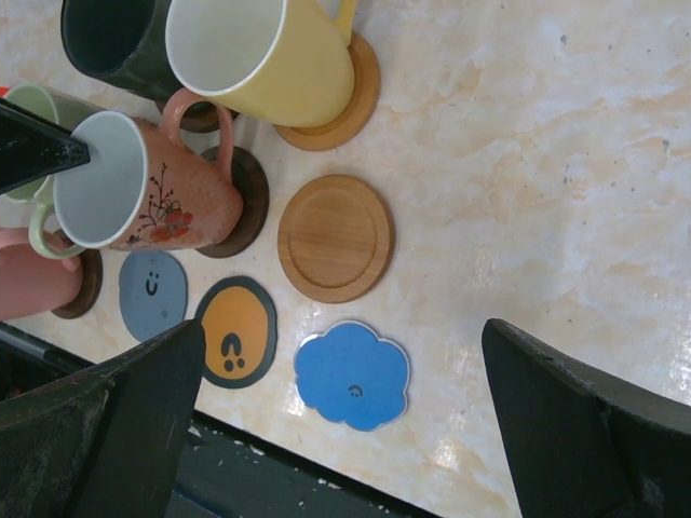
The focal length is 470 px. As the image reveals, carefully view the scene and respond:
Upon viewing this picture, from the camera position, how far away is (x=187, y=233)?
1.021 ft

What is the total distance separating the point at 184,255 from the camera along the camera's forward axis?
1.300 ft

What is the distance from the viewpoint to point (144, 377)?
104mm

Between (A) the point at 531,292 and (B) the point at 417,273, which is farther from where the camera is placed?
(B) the point at 417,273

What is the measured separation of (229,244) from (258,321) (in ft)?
0.211

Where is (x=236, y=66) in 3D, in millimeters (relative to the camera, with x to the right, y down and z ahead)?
(-66, -118, 286)

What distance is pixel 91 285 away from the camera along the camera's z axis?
1.446ft

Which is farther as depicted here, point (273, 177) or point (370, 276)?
point (273, 177)

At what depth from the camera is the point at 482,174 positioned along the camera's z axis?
0.289 metres

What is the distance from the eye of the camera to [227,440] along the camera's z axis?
370mm

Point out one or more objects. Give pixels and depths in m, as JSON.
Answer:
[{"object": "wooden coaster", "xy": [334, 237], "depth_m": 0.328}]

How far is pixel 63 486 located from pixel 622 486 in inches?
3.51

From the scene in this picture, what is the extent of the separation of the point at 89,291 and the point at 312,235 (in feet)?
0.809

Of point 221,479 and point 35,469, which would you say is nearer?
point 35,469

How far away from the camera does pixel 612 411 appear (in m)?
0.076

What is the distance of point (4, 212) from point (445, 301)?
494mm

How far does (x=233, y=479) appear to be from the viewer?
1.196 ft

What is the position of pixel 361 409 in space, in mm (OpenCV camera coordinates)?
(11, 103, 319)
